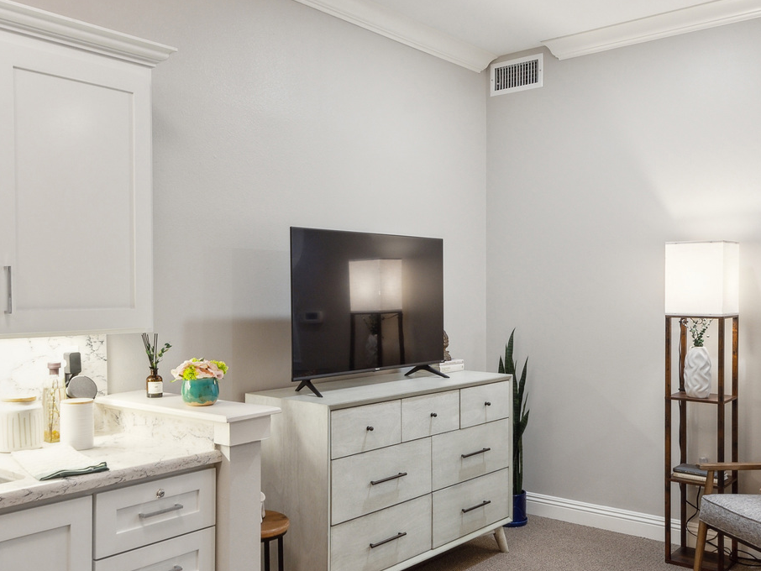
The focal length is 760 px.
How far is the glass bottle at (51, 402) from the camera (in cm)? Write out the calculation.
Opposite edges: (53, 361), (52, 443)
Actual size ≈ 27.2 cm
Size in pixels = √((53 - 52)² + (443 - 361)²) = 82 px
Depth = focal length × actual size / size in pixels = 760 × 27.2 / 82 = 252.1 cm
